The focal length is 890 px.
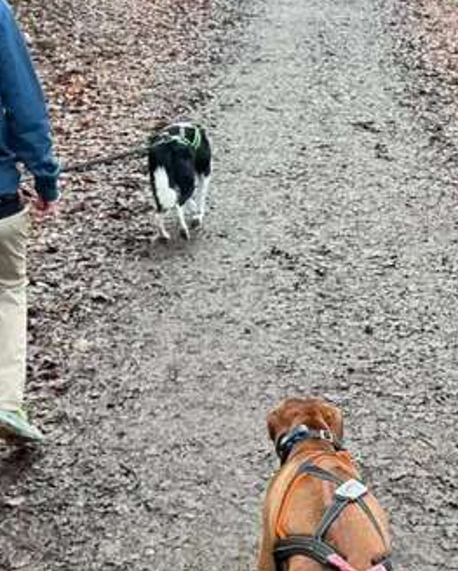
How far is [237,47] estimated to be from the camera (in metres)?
16.1

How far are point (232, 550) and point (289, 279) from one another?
3694 mm

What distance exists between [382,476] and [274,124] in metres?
7.79

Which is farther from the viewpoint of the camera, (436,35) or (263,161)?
(436,35)

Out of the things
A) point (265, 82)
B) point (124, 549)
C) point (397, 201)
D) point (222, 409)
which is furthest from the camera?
point (265, 82)

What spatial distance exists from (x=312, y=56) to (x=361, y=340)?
32.8ft

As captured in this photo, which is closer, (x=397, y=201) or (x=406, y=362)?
(x=406, y=362)

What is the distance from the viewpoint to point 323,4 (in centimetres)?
2071

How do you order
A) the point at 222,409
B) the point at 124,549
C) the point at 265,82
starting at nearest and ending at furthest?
the point at 124,549 → the point at 222,409 → the point at 265,82

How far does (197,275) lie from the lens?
793cm

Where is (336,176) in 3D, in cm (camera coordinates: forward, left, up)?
(1044, -126, 125)

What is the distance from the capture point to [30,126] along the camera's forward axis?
4.55 m

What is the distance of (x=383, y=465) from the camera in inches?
208

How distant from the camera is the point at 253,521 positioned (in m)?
4.77

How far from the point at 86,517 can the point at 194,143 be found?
4.45 m

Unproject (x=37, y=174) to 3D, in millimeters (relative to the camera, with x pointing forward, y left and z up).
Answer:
(4722, 991, 565)

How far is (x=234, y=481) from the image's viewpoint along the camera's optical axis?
512 cm

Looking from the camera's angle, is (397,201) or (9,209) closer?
(9,209)

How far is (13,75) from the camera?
14.5 ft

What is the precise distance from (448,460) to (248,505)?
4.36 ft

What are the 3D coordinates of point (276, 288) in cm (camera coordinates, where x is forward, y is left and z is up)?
(772, -41, -3)

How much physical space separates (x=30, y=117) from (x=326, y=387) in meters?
2.79

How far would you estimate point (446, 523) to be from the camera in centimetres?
476
